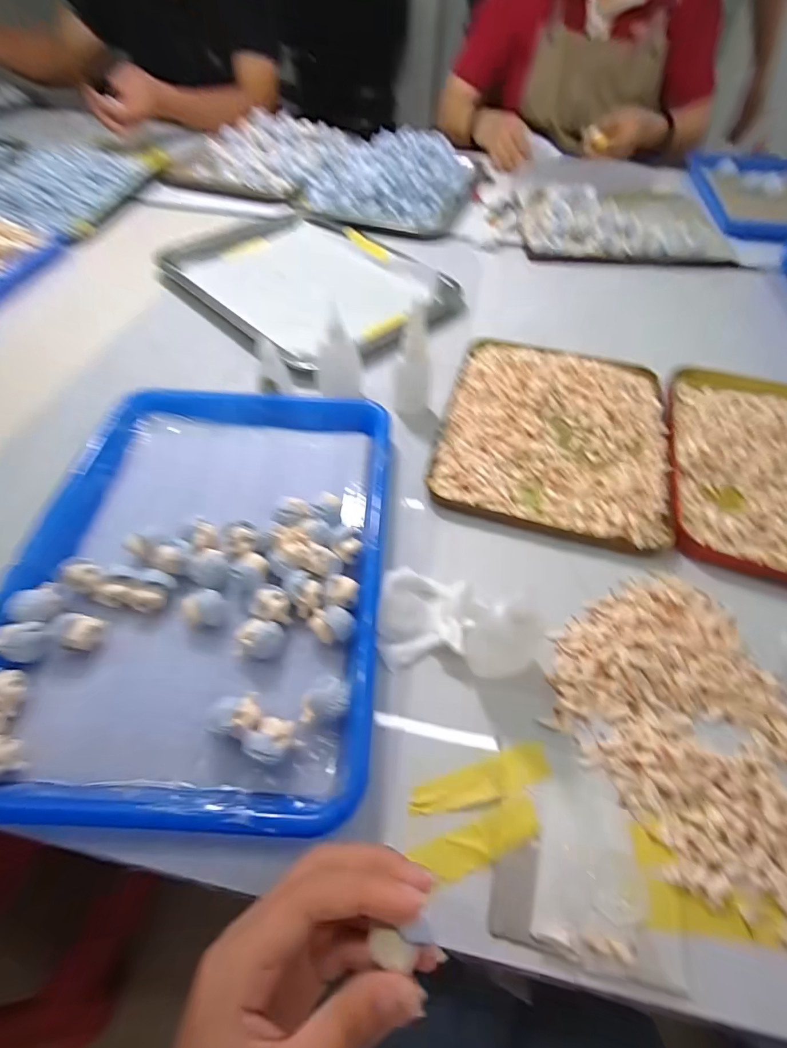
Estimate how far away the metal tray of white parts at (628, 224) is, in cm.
69.0
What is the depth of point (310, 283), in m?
0.571
